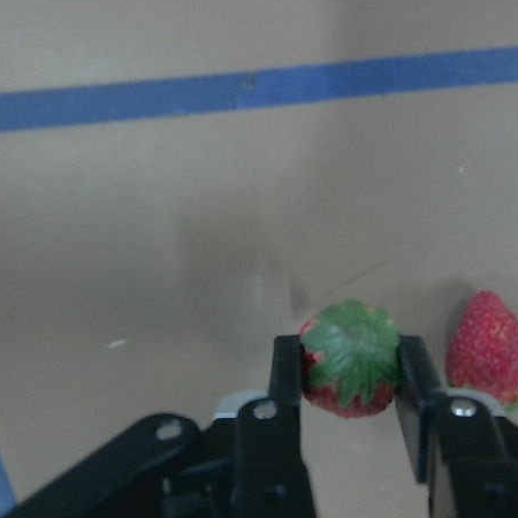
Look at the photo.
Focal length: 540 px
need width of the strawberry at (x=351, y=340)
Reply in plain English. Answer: The physical width of the strawberry at (x=351, y=340) comes out to 1.0 inches.
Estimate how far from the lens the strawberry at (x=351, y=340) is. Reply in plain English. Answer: The strawberry at (x=351, y=340) has a depth from the camera of 5.8 inches.
